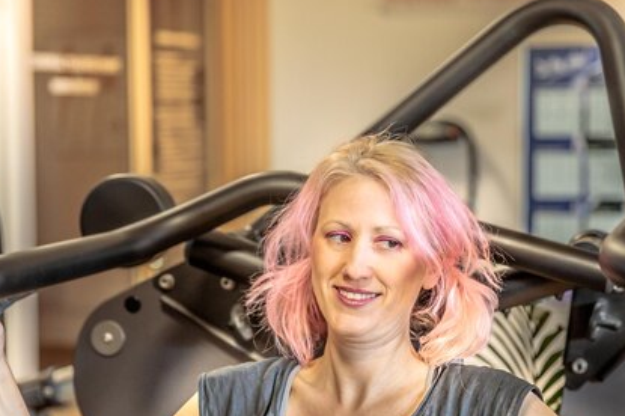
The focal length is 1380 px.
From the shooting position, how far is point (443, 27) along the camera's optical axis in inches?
241

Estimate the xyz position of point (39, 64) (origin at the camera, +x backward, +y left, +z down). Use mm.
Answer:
(-7058, 1388, -732)

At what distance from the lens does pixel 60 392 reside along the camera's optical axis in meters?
2.46

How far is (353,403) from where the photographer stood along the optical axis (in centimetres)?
173

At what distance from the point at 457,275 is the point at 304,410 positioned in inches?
10.3

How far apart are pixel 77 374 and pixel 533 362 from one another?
2.67ft

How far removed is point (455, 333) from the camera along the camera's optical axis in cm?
176

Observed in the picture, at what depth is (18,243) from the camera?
22.9 feet

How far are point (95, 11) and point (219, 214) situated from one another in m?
5.37

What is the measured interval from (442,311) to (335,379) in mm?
165

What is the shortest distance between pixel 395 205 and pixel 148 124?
6152 mm

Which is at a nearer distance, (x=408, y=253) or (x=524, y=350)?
(x=408, y=253)

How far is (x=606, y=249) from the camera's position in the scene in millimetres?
1492

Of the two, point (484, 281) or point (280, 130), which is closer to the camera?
point (484, 281)

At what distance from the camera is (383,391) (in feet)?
5.63

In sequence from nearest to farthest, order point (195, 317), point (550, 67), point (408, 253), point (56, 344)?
point (408, 253) → point (195, 317) → point (550, 67) → point (56, 344)

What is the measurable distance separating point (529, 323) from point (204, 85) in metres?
6.21

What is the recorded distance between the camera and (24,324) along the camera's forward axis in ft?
23.1

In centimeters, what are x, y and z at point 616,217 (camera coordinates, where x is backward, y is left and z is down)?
(-593, -131, 4)

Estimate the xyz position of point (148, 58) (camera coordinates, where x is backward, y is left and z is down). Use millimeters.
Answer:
(-7768, 921, -841)

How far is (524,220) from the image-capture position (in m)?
6.07

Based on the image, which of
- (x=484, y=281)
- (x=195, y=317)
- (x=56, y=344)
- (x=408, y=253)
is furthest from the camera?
(x=56, y=344)

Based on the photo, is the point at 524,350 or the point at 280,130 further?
the point at 280,130
